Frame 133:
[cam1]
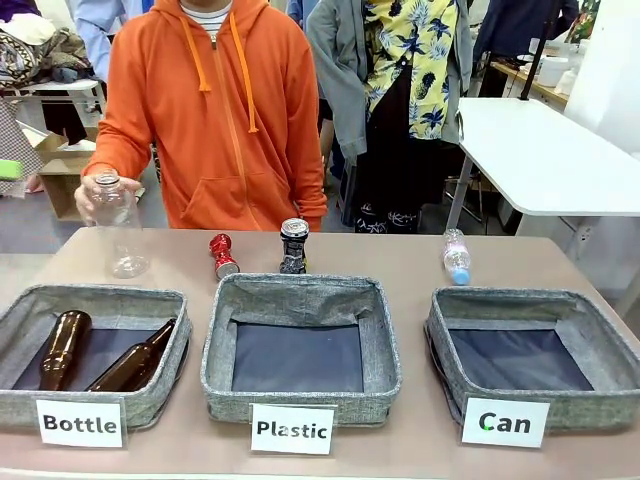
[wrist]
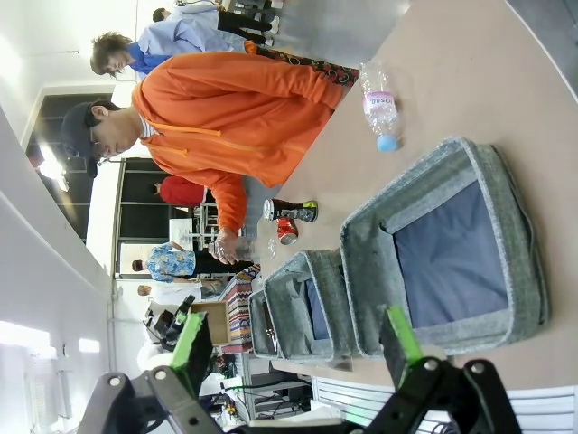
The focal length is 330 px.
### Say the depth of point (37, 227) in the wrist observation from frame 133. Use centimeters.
245.3cm

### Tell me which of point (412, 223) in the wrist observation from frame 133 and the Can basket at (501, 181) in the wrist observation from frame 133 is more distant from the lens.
point (412, 223) in the wrist observation from frame 133

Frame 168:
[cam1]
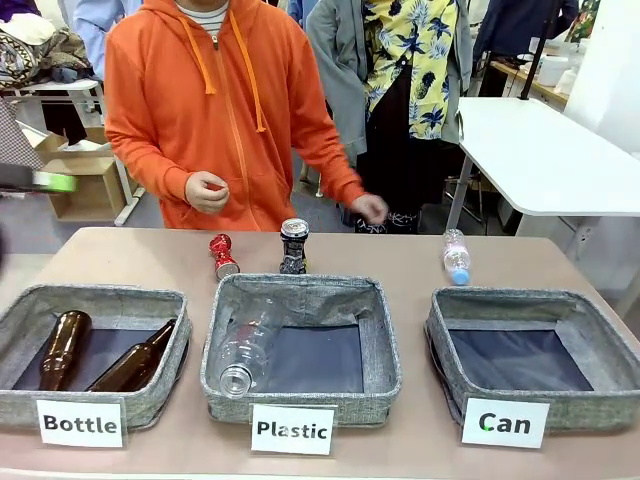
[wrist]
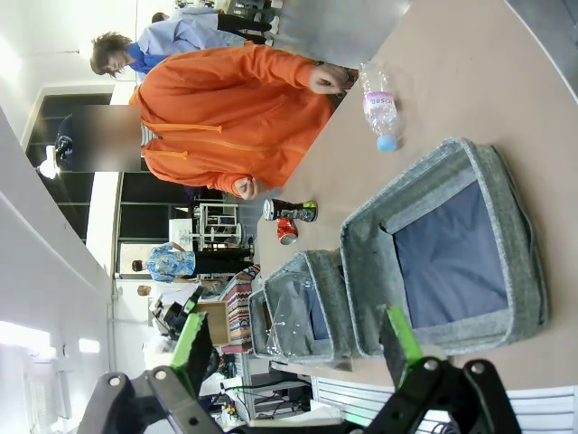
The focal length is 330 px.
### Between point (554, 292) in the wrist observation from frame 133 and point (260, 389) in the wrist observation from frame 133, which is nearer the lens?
point (554, 292) in the wrist observation from frame 133

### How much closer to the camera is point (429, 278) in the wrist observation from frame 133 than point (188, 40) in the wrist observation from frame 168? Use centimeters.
112.4cm

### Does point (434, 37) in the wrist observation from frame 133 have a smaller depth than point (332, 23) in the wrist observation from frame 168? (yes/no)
yes

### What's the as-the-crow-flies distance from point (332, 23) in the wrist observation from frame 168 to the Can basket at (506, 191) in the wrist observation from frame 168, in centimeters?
273.0cm

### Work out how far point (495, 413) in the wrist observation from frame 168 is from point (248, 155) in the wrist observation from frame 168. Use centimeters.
104.4cm

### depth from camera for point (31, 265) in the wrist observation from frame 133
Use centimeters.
228.7cm

